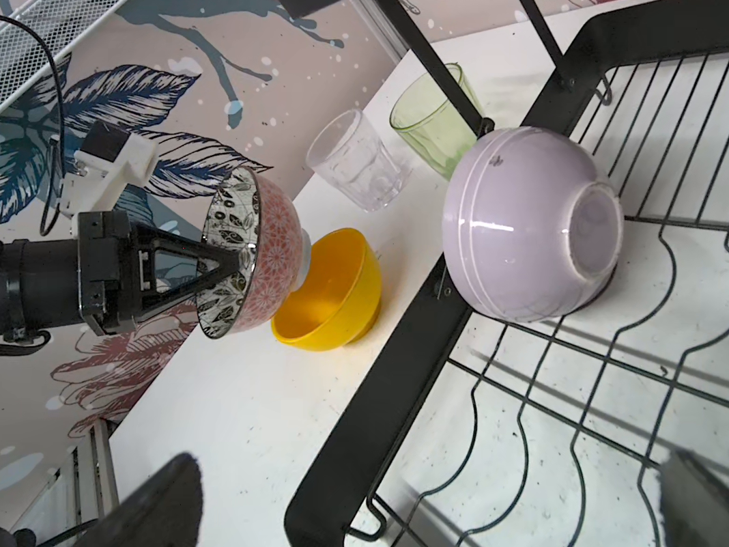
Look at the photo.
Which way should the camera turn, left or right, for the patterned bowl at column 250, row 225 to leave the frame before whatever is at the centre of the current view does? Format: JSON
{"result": "right"}
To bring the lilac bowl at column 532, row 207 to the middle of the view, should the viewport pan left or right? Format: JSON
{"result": "right"}
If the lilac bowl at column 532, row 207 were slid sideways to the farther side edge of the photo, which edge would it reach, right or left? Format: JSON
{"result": "left"}
